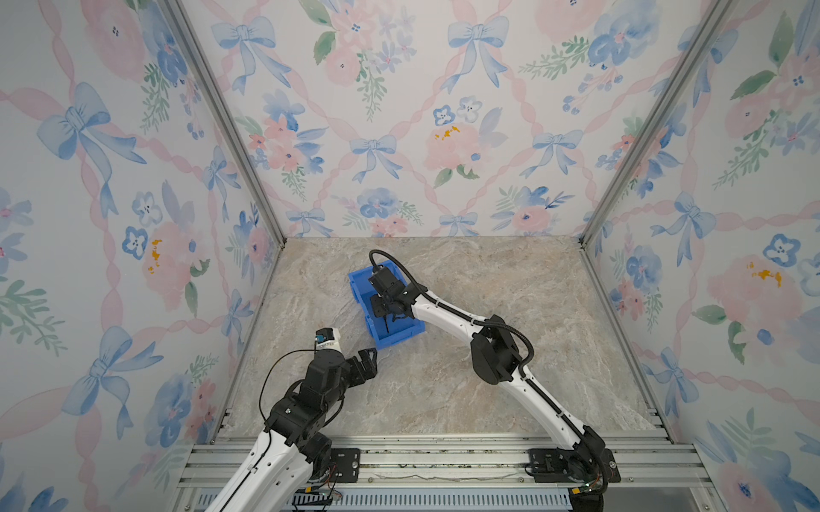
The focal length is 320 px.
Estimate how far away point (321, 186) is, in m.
1.081
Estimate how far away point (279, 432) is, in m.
0.538
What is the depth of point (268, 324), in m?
0.999
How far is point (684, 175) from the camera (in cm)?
81.9
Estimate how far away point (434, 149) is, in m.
0.981
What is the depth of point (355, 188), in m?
1.086
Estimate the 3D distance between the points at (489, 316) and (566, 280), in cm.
32.0
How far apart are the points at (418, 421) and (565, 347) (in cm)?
48.5
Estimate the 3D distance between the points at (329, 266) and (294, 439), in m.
0.694
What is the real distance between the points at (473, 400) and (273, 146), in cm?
93.8
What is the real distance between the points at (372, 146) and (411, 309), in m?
0.535
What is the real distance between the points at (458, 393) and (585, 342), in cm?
42.2
